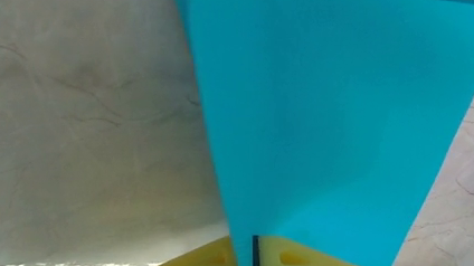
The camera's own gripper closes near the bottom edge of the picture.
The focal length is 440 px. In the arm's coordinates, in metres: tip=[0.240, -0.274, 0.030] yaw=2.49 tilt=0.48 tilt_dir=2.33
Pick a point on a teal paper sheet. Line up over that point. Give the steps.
Teal paper sheet: at (337, 89)
Where the gripper would land: (226, 216)
Error right in the picture: about 0.026 m
Error up in the picture: about 0.030 m
Picture right, in the arm's axes = (cos(yaw), sin(yaw)) = (cos(2.49), sin(2.49)) = (-0.795, 0.606)
Picture up, in the arm's axes = (-sin(yaw), cos(yaw)) = (-0.606, -0.795)
Move = error right * picture right + error up * picture up = 0.026 * (-0.795, 0.606) + 0.030 * (-0.606, -0.795) = (-0.039, -0.008) m
Goal = tip + move = (0.240, -0.274) + (-0.039, -0.008) = (0.201, -0.282) m
Length of the move = sqrt((-0.039)^2 + (-0.008)^2) = 0.040 m
Already lined up (within 0.02 m)? 0.040 >= 0.02, so no
